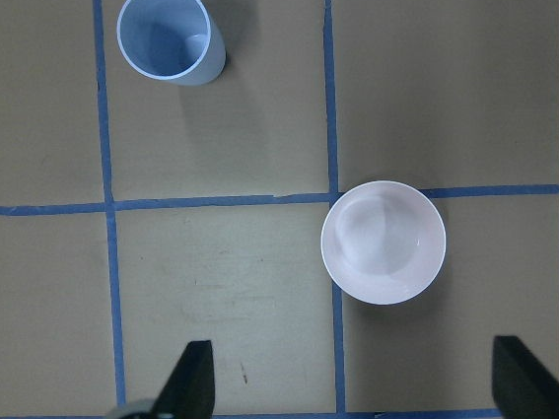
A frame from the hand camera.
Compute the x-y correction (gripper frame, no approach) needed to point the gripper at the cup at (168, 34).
Left: 6 inches and up: 7 inches
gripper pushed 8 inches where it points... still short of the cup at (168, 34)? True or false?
True
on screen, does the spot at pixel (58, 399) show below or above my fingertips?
Below
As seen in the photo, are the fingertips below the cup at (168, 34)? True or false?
True
